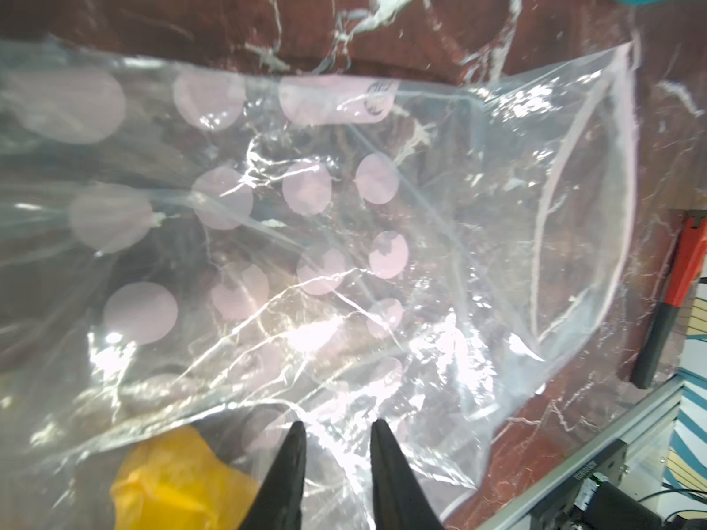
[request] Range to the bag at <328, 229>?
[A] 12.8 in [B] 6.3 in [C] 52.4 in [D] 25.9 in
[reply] [B] 6.3 in
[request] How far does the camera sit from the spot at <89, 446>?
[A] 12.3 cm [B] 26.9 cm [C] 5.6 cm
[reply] [A] 12.3 cm
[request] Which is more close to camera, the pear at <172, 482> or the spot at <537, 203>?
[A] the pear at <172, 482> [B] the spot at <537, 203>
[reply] [A] the pear at <172, 482>
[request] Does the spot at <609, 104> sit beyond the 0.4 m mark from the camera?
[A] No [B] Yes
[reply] [A] No
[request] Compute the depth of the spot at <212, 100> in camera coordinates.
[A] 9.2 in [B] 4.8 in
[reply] [B] 4.8 in
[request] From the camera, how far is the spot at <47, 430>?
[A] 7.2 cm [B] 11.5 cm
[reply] [B] 11.5 cm
